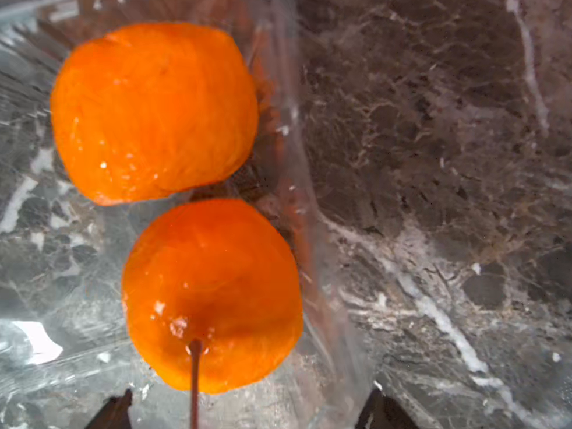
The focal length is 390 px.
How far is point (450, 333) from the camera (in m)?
0.154
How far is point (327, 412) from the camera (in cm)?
16.1
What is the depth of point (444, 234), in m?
0.148
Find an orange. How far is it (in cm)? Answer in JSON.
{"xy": [211, 271], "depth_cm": 11.0}
